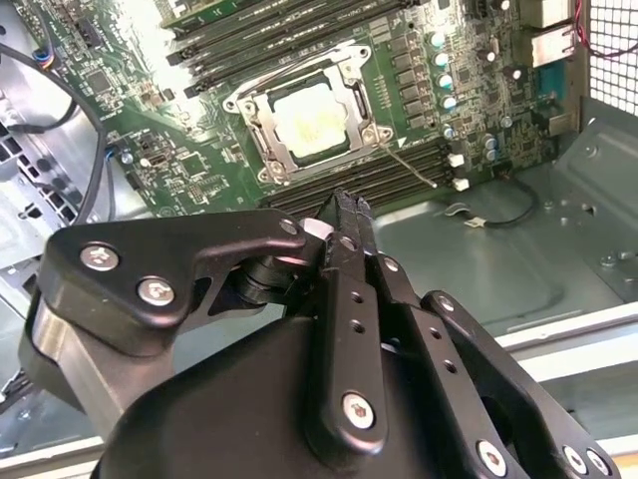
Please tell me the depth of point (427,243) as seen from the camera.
0.275 meters

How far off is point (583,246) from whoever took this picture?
0.218 meters

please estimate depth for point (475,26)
0.242 meters

